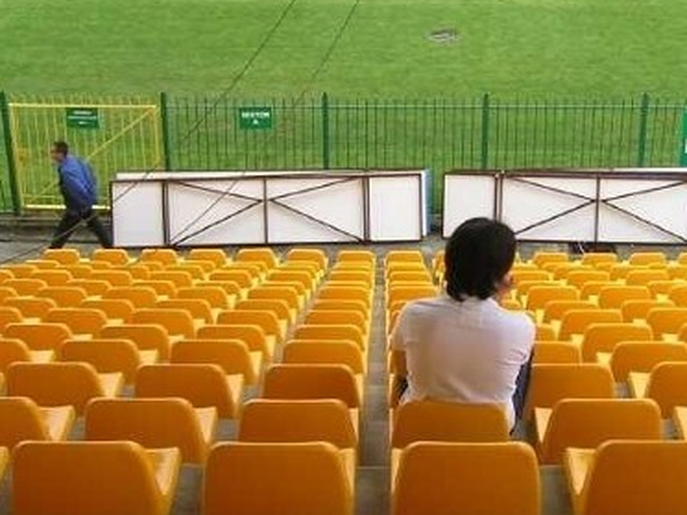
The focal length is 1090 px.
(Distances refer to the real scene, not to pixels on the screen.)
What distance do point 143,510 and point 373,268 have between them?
23.9ft

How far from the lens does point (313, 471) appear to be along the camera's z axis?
3.84 metres

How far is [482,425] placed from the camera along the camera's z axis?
421 centimetres

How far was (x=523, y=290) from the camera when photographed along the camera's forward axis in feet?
29.0

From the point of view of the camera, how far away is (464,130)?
14.9 m

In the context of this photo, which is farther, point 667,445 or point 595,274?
point 595,274

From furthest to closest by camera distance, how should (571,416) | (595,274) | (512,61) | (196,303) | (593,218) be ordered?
(512,61) > (593,218) > (595,274) > (196,303) > (571,416)

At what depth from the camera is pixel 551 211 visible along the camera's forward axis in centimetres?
1277

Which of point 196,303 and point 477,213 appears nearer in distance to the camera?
point 196,303

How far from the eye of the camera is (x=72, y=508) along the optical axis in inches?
160

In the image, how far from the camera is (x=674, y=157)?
1433 centimetres

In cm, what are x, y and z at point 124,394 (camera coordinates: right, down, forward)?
(-120, 74, 624)

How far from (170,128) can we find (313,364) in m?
10.1

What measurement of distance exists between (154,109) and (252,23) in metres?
4.39

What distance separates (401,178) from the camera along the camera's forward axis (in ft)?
42.2

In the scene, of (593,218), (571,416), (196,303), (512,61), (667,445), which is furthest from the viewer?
(512,61)

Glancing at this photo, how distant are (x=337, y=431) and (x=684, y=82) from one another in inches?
500

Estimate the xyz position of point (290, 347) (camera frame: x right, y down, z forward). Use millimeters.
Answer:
(-291, 507, 6330)

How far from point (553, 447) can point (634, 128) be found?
35.6ft

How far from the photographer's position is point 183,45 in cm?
1739

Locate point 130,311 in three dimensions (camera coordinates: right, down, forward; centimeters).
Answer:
(-152, 37, 807)

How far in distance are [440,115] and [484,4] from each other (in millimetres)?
4400

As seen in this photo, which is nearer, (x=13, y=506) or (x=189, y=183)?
(x=13, y=506)
